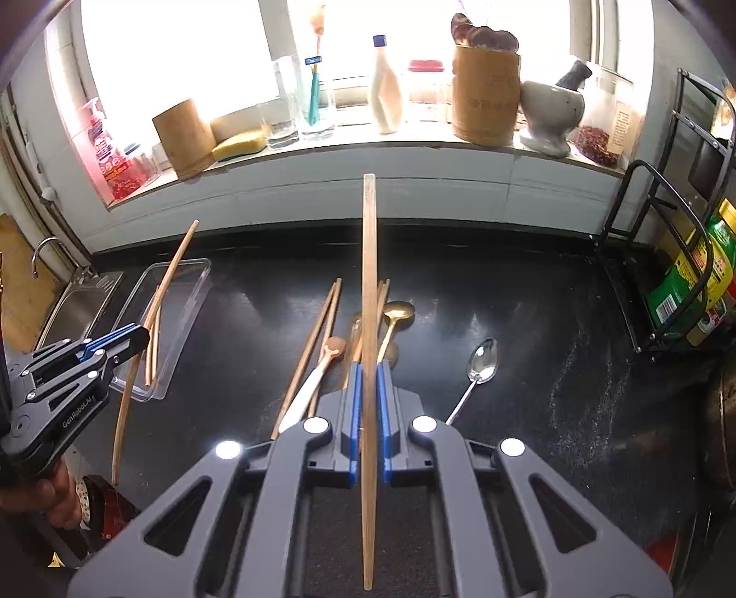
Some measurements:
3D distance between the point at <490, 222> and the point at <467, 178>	9.1 centimetres
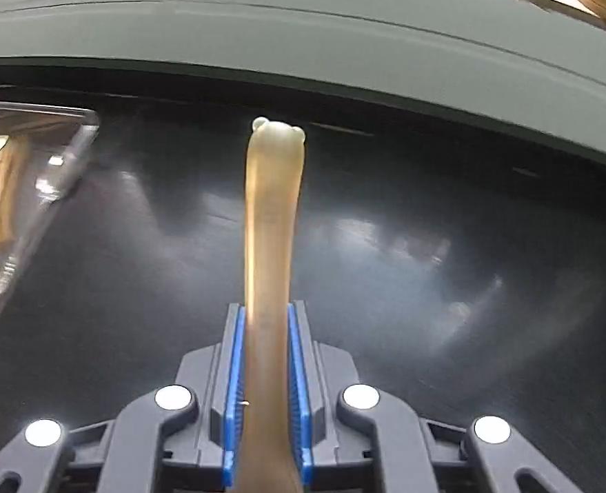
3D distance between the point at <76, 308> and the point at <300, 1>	31.3 centimetres
